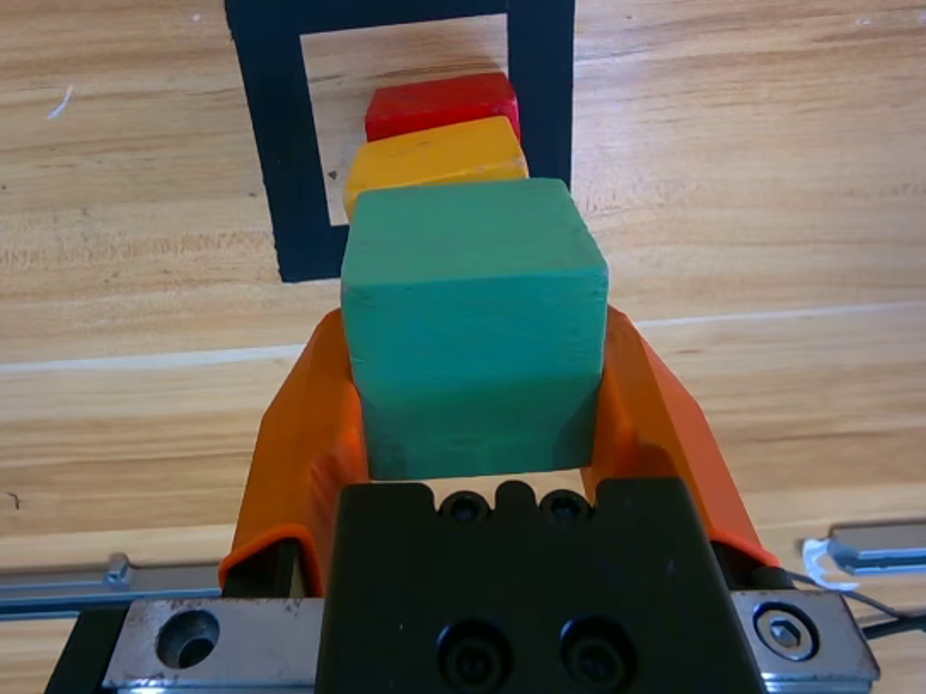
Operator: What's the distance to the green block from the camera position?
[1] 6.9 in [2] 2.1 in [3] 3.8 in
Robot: [3]
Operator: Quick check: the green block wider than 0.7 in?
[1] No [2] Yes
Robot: [2]
